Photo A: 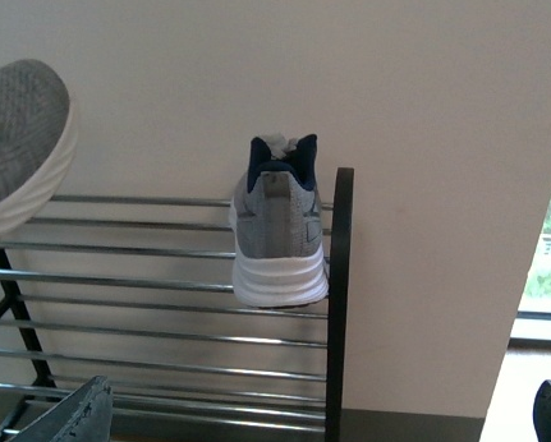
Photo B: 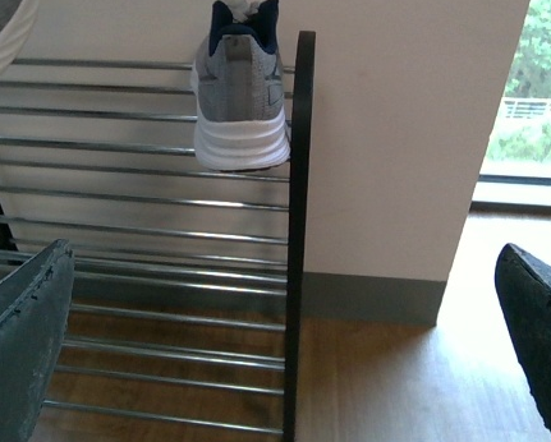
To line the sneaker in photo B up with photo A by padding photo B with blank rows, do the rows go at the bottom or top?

top

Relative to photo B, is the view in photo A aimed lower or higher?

higher

